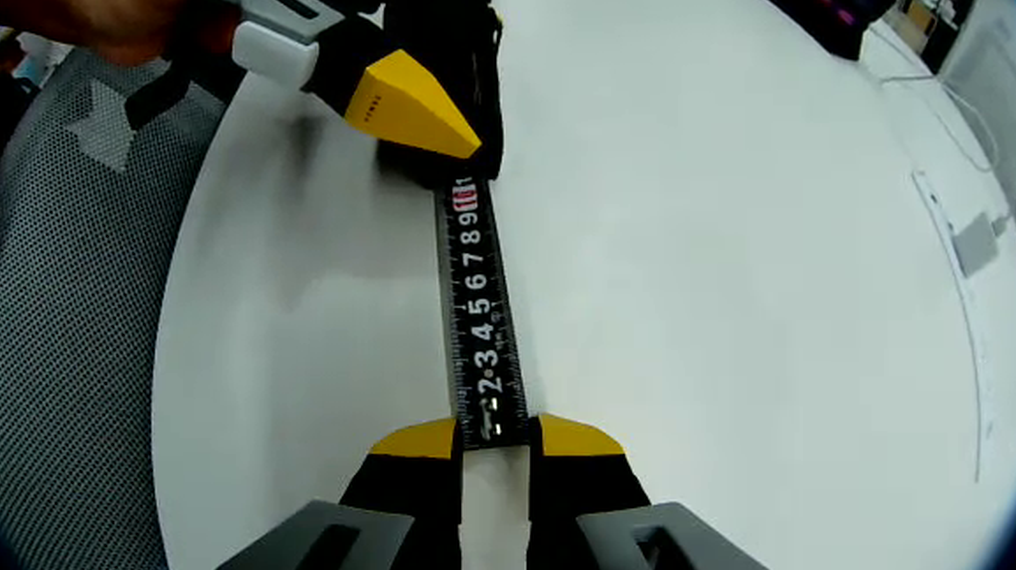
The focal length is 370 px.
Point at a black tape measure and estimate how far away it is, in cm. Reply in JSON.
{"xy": [490, 405], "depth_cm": 10.8}
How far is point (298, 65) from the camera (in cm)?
11.1
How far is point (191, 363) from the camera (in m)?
0.141
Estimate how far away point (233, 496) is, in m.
0.108
